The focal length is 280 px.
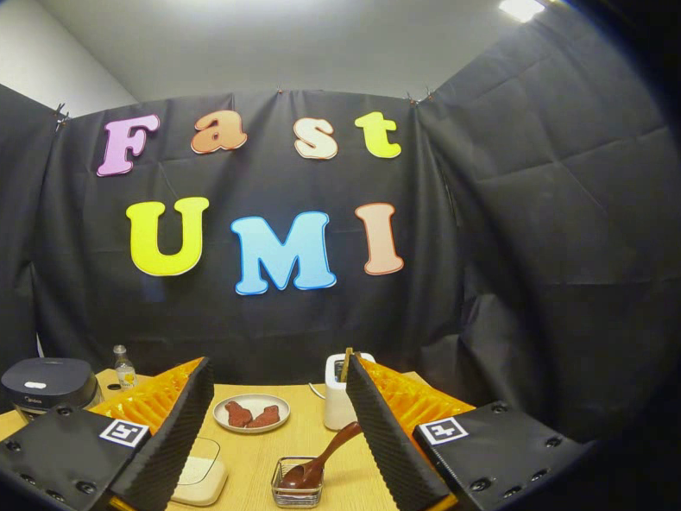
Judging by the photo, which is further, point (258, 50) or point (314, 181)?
point (258, 50)

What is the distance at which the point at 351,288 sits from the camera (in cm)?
105.1

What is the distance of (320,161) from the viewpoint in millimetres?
1091

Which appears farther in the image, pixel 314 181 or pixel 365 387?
pixel 314 181

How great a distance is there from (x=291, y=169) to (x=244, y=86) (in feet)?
7.264

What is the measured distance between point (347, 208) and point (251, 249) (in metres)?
0.418

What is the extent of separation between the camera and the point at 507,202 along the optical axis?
2.701 feet

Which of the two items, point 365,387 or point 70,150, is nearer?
point 365,387

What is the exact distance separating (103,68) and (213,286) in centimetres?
293.1

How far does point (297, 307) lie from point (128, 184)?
0.905 m

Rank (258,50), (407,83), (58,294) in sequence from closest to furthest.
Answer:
(58,294), (258,50), (407,83)

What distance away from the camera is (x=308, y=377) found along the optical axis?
974 millimetres

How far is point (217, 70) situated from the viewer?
1.966m

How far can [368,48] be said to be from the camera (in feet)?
6.025

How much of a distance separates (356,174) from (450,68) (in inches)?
88.83

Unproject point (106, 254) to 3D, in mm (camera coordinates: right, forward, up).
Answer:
(-895, 784, -4)

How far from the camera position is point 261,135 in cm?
104.3

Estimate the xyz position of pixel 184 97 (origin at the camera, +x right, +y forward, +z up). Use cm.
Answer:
(-71.5, 97.6, 89.6)

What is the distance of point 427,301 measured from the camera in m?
1.095

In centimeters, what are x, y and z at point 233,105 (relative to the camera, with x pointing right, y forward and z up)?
(-45.8, 103.3, 79.7)

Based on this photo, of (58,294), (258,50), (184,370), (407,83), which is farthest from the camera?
(407,83)

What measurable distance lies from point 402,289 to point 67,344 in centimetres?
147.3

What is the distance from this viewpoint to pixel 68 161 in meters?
0.739
